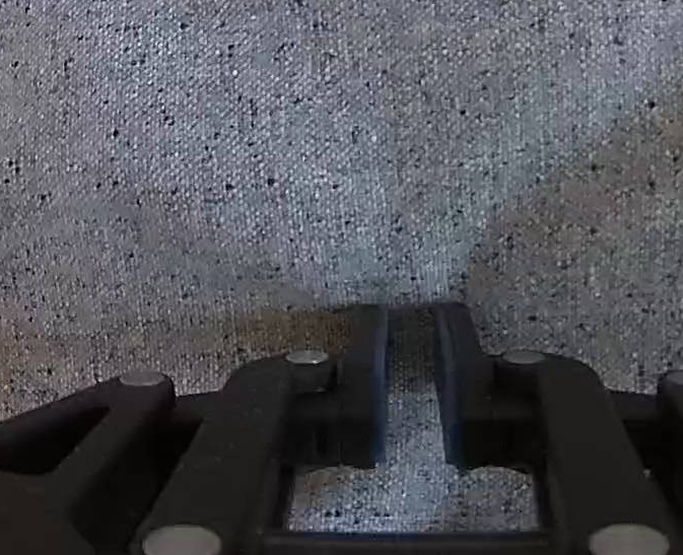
Question: Say the depth of the spot at pixel column 651, row 200.
Answer: 13.8 centimeters

Question: Let me know the depth of the spot at pixel column 192, row 326.
Answer: 15.8 centimeters

Question: Is the spot at pixel column 236, row 266 nearer than 20 centimeters to the camera or not? (yes/no)
Answer: yes

Question: How far into the scene is the spot at pixel column 609, row 484, counting from the camera?
Answer: 7.0 centimeters

Question: Give the depth of the spot at pixel column 318, row 332 relative to the camera.
Answer: 15.3 centimeters

Question: Can you tell how far the spot at pixel column 137, row 266 is from the camera?
Answer: 16.0 centimeters

